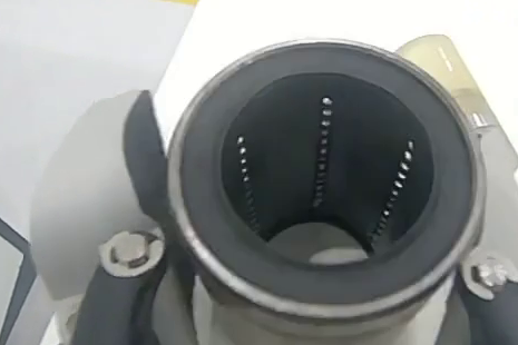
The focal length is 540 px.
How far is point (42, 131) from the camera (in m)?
0.867
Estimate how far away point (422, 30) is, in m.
0.196
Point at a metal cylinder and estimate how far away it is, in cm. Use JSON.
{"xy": [310, 132], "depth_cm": 10.8}
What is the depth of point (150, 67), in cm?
94.4
